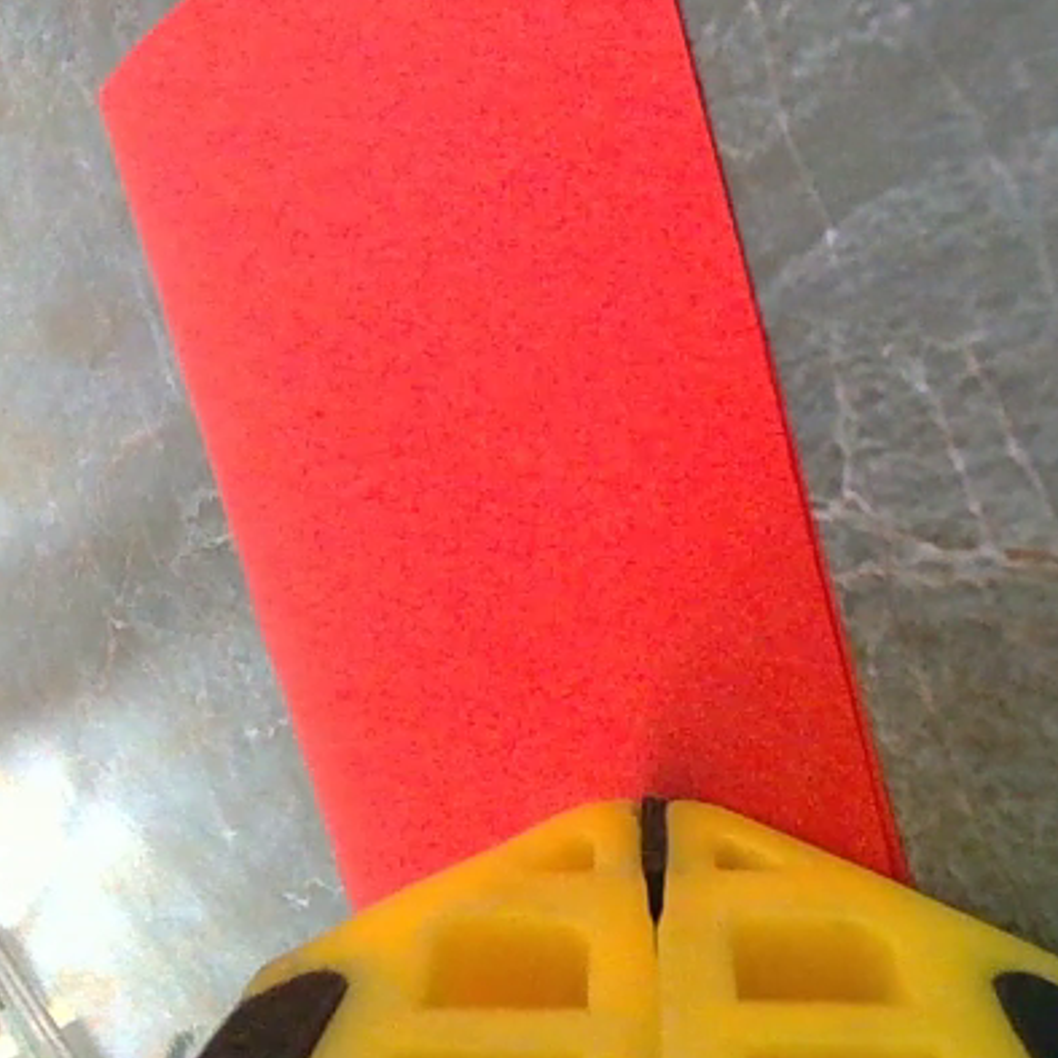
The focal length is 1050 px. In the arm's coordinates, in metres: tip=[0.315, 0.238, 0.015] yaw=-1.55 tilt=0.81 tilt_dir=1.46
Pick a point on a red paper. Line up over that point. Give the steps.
Red paper: pixel (417, 154)
Where the gripper would land: (678, 852)
Offset right in the picture ≈ -0.031 m
Offset up in the picture ≈ 0.059 m
Picture right, in the arm's axes = (cos(yaw), sin(yaw)) = (cos(-1.55), sin(-1.55)) = (0.021, -1.000)
Picture up, in the arm's axes = (-sin(yaw), cos(yaw)) = (1.000, 0.021)
Move = offset right * picture right + offset up * picture up = -0.031 * (0.021, -1.000) + 0.059 * (1.000, 0.021) = (0.058, 0.032) m
Target = tip + move = (0.315, 0.238) + (0.058, 0.032) = (0.373, 0.270) m
Distance to move = sqrt(0.058^2 + 0.032^2) = 0.066 m
Lined up already (within 0.02 m)? 0.066 >= 0.02, so no
